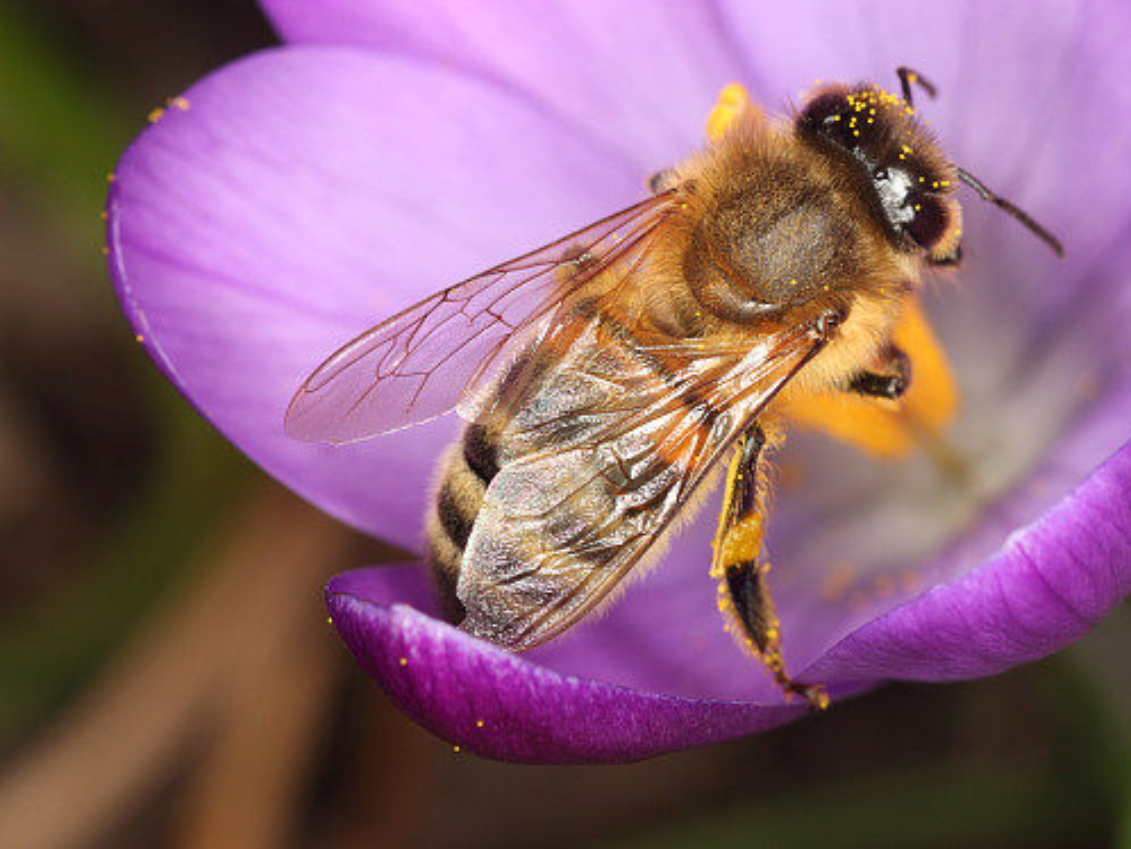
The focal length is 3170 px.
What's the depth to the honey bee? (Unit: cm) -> 6.3
